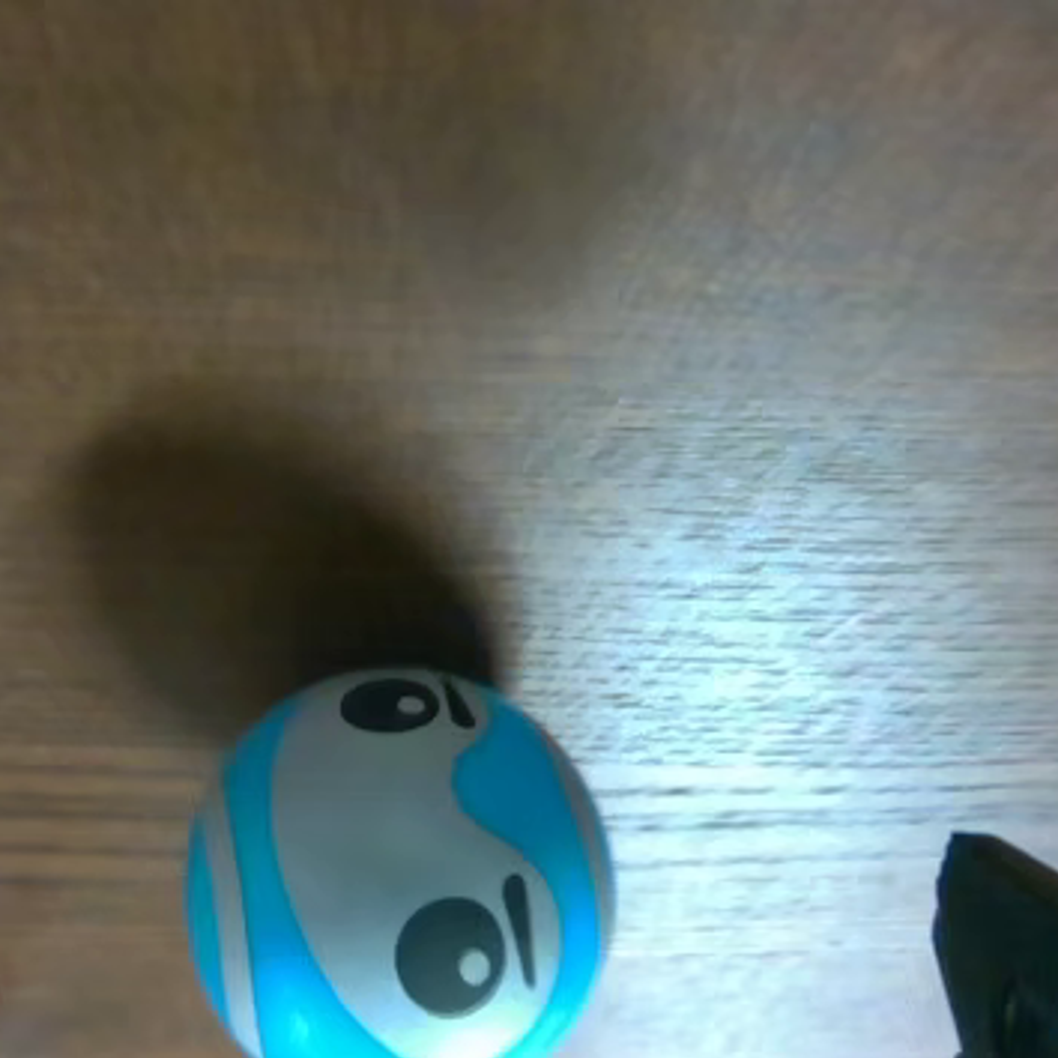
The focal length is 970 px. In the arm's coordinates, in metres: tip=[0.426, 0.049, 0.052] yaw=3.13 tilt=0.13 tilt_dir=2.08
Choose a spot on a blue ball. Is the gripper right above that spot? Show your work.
Blue ball: at (398, 895)
Spot straight below the gripper: (402, 684)
Error right in the picture ≈ -0.001 m
Error up in the picture ≈ -0.012 m
Picture right, in the arm's axes = (cos(yaw), sin(yaw)) = (cos(3.13), sin(3.13)) = (-1.000, 0.012)
Picture up, in the arm's axes = (-sin(yaw), cos(yaw)) = (-0.012, -1.000)
Move = error right × picture right + error up × picture up = -0.001 × (-1.000, 0.012) + (-0.012) × (-0.012, -1.000) = (0.001, 0.012) m
Goal = tip + move = (0.426, 0.049) + (0.001, 0.012) = (0.427, 0.061) m
Distance to move = √(0.001² + 0.012²) = 0.012 m
Lined up (within 0.02 m)? 0.012 < 0.02, so yes
